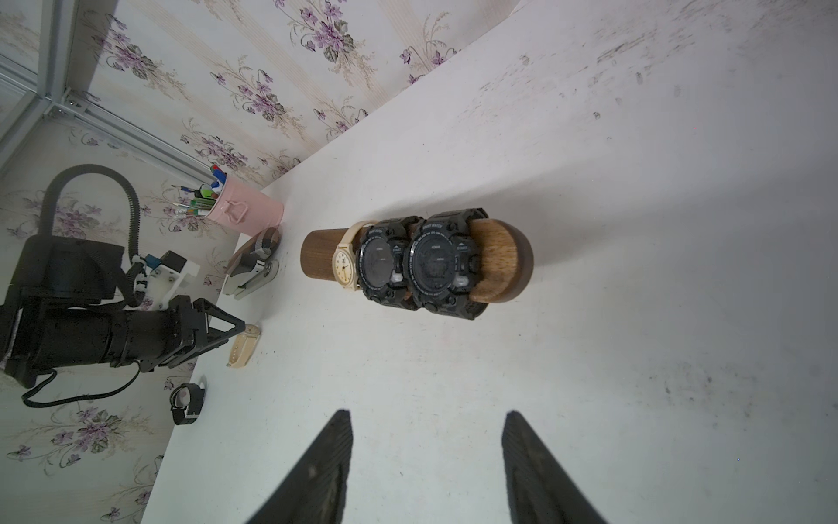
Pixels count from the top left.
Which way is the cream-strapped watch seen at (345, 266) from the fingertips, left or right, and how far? left: 0.069 metres
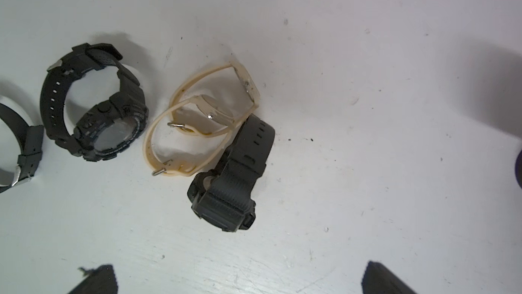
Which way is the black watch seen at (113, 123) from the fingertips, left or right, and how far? left: 0.089 metres
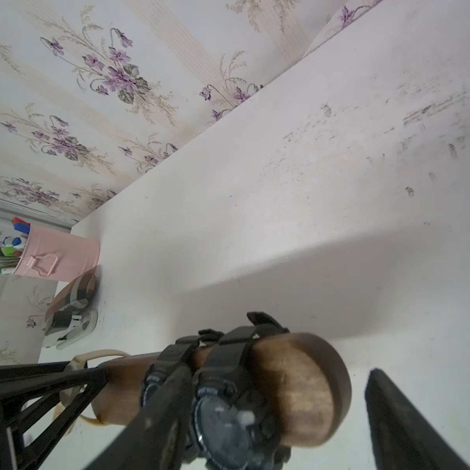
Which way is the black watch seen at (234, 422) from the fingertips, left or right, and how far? left: 0.020 metres
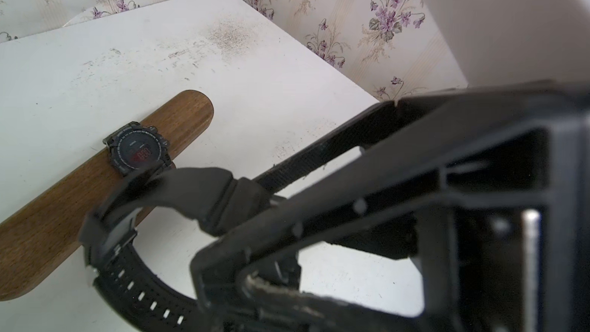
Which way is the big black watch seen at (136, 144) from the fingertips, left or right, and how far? left: 0.127 metres
